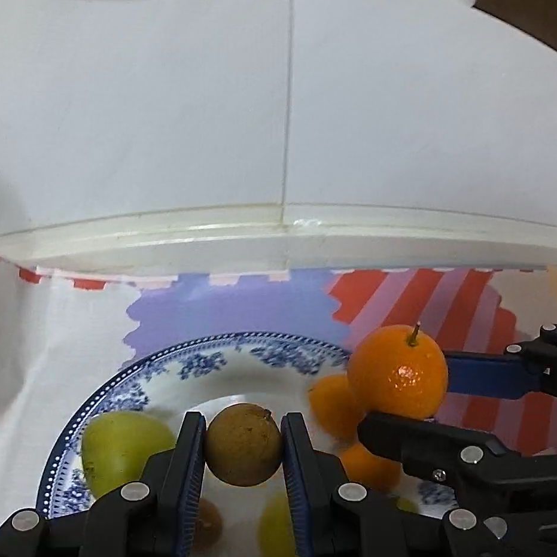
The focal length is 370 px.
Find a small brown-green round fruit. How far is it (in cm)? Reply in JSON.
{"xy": [242, 446], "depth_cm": 10.1}
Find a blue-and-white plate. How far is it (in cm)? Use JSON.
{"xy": [222, 373], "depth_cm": 21.9}
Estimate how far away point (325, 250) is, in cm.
28.1
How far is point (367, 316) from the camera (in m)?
0.27
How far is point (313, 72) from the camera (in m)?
0.20
